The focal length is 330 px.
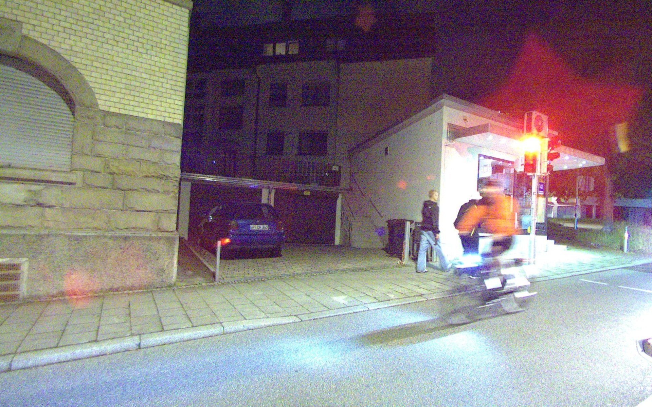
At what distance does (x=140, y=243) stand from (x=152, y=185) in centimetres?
91

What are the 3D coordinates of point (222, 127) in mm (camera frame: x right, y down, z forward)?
(-6178, -4375, 19413)

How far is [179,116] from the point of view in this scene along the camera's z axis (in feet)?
19.5

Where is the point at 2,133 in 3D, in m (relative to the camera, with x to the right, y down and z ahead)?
(-4.58, -0.98, 4.70)

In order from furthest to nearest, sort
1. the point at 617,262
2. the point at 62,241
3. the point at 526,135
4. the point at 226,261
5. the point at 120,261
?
the point at 617,262
the point at 526,135
the point at 226,261
the point at 120,261
the point at 62,241

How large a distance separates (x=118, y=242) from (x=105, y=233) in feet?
0.70

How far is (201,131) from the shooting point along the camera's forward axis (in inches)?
771

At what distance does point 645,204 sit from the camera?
1806 inches

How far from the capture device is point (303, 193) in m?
13.3

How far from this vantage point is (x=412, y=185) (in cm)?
1030

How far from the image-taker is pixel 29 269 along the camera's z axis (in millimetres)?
4623

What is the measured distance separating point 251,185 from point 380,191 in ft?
16.1

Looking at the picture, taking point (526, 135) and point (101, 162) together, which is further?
point (526, 135)

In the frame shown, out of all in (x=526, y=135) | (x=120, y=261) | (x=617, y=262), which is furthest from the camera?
(x=617, y=262)

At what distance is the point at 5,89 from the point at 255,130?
14836 mm

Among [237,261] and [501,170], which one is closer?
[237,261]

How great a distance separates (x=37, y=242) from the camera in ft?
15.3

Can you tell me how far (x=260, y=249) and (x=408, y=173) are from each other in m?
5.09

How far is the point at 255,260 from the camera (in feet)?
25.9

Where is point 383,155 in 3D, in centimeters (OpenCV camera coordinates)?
(207, -184, 1263)

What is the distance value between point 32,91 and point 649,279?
12.3 meters

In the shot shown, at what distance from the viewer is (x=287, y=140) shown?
18.8m
